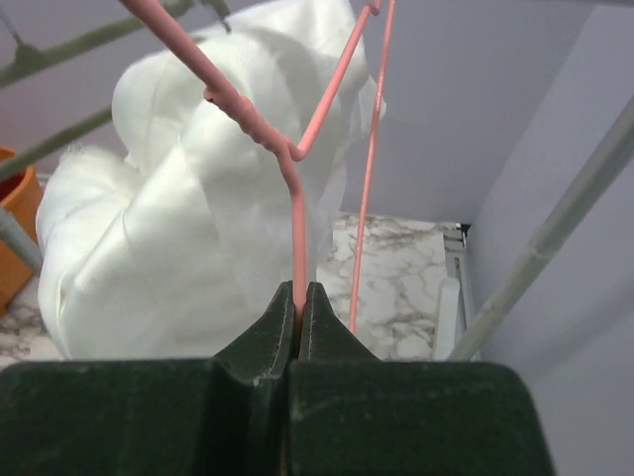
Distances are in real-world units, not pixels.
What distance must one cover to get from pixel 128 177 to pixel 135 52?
437mm

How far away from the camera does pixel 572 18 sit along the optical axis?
0.493 m

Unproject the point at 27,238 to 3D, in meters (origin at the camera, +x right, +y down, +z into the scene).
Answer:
(-0.350, -0.002, 0.459)

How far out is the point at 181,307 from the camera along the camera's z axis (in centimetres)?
22.5

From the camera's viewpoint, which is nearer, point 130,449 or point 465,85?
point 130,449

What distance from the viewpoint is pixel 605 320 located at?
0.395 metres

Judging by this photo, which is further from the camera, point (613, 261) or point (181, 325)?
point (613, 261)

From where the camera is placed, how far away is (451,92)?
0.588m

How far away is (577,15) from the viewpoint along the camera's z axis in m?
0.490

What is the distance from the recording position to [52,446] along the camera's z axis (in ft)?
0.099

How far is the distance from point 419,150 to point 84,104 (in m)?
0.590

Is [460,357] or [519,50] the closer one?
[460,357]

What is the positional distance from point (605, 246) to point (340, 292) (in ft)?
1.315

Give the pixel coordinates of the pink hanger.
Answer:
[295,228]

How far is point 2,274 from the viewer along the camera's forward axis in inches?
23.50

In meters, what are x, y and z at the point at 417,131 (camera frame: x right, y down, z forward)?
(0.163, -0.181, 0.648)

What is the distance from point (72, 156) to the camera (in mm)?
280

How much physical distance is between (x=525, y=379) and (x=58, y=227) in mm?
568
